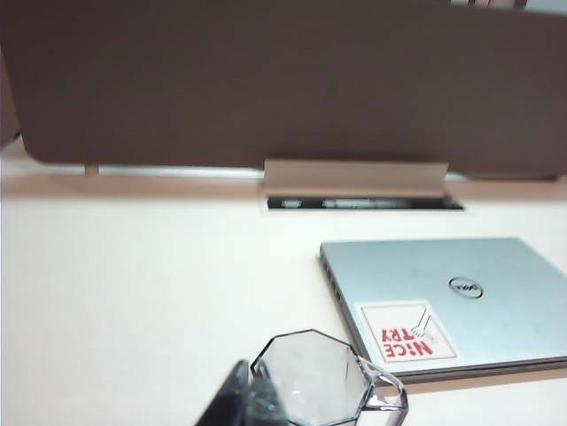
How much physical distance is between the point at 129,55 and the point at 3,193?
0.995 feet

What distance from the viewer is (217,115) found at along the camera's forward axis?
71.1cm

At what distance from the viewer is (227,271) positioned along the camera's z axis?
1.721 ft

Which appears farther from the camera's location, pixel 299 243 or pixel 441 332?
pixel 299 243

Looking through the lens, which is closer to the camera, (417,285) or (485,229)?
(417,285)

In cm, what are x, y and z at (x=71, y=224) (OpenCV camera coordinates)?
(-32.1, 1.6, 59.1)

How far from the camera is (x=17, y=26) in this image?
0.598 metres

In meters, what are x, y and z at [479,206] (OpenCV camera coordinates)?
(0.358, -0.015, 0.766)

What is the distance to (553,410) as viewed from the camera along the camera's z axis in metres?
0.378

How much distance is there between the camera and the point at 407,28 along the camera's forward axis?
0.673m

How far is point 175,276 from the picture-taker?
50.6cm

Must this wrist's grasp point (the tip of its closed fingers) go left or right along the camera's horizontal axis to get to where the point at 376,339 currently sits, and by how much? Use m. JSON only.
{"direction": "right", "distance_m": 0.096}

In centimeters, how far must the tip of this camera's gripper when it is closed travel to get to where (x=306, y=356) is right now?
20.7

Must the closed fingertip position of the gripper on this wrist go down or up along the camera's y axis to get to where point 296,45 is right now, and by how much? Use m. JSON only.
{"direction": "up", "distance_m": 0.315}

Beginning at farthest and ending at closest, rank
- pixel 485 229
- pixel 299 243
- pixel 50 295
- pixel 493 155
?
1. pixel 493 155
2. pixel 485 229
3. pixel 299 243
4. pixel 50 295

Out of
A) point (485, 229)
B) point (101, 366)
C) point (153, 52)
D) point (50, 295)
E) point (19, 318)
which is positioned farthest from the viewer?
point (485, 229)

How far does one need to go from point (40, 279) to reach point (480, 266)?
559 millimetres

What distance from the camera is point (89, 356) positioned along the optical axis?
1.283ft

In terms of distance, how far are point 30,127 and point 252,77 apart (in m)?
0.385

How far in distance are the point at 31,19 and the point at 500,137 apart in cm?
84.1

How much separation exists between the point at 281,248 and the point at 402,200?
0.299m

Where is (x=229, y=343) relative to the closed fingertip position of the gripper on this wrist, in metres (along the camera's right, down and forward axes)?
(-0.055, 0.096, 0.324)

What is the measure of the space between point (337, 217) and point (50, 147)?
512mm

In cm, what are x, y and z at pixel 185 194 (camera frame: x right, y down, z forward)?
(-18.5, -3.4, 70.5)

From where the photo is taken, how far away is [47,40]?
2.017ft

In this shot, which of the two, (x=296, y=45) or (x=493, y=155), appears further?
(x=493, y=155)

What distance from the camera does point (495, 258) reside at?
0.568 m
